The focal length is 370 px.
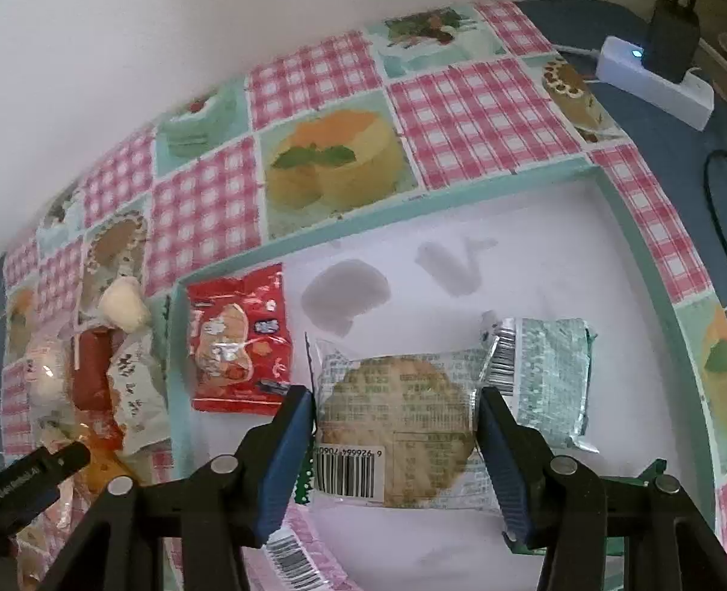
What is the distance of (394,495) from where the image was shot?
0.341 ft

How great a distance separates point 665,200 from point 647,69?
0.128 m

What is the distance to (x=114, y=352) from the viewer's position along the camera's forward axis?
27.3 cm

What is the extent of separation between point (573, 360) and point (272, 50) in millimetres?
402

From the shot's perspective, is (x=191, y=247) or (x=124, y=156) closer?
(x=191, y=247)

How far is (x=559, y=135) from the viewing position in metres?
0.230

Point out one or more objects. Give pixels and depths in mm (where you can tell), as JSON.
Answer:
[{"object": "checked cake-print cloth", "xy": [479, 125], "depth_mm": 250}, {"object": "black adapter", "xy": [673, 42]}, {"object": "white power strip", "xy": [657, 80], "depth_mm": 197}, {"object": "blue worktop", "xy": [684, 131], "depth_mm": 202}]

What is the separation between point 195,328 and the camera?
200 millimetres

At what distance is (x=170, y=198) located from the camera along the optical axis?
31.1cm

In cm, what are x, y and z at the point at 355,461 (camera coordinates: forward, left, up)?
(10.9, 0.3, -5.2)

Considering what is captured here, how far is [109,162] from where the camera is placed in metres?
0.346

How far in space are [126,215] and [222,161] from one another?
0.128 meters

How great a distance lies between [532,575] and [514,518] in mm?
138

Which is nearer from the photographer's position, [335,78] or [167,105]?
[335,78]

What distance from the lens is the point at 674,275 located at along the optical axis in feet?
0.571

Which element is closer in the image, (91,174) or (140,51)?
(140,51)

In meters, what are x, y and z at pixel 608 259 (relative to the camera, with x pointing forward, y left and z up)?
(0.188, -0.147, 0.022)

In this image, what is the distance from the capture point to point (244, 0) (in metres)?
0.274
